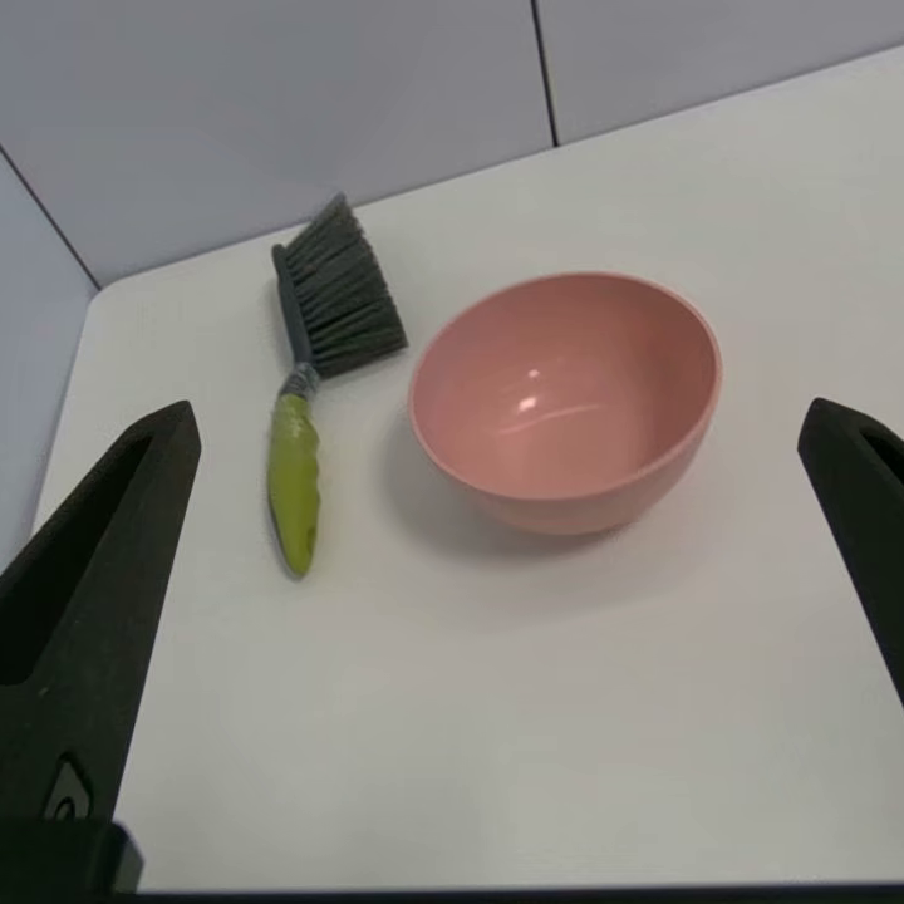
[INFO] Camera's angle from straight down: 43°
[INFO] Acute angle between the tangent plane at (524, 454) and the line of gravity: 71°
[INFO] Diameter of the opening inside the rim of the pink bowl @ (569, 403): 14 cm
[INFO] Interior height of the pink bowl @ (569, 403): 6 cm
